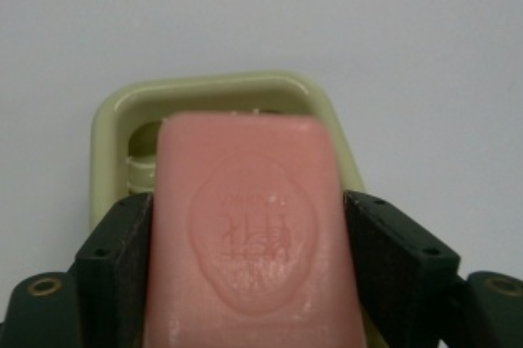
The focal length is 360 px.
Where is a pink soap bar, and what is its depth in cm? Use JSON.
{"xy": [254, 325], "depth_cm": 7.5}
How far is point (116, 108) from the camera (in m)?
0.13
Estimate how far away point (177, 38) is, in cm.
18.5
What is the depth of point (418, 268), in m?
0.07
